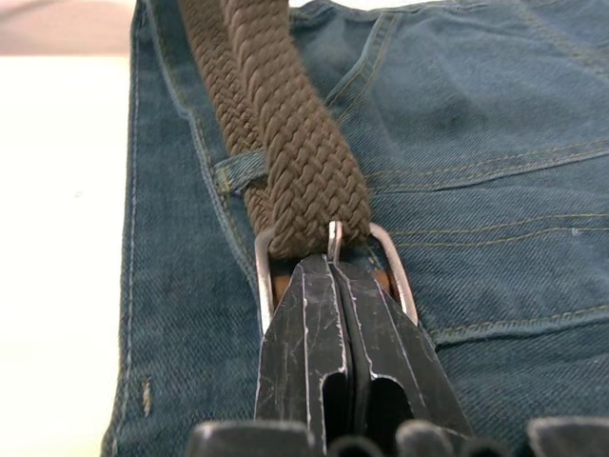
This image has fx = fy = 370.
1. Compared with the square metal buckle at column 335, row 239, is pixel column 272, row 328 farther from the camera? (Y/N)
N
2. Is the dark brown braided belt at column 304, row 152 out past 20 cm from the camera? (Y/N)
N
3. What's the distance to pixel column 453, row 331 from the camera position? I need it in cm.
Maybe 9.6 cm.
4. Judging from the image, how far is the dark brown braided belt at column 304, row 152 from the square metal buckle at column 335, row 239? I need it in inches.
approx 1.0 in
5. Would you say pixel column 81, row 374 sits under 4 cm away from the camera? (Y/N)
N
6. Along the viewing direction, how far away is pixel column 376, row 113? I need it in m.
I'd estimate 0.159 m.
